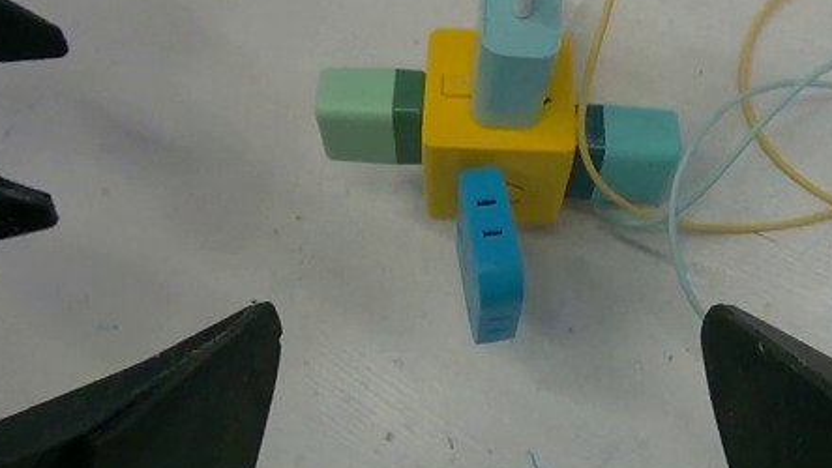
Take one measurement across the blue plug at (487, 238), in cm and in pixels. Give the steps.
True size ≈ 6.5 cm
Endpoints: (476, 169), (504, 339)
Apparent size = √((504 − 476)² + (339 − 169)²) = 172 px
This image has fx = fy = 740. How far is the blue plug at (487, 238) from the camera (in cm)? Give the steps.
Depth = focal length × true size ÷ apparent size = 740 × 6.5 ÷ 172 = 28.0 cm
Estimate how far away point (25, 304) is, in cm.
43.2
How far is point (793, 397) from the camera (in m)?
0.105
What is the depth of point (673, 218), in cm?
31.5
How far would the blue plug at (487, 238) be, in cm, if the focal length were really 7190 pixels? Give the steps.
Depth = focal length × true size ÷ apparent size = 7190 × 6.5 ÷ 172 = 271.7 cm
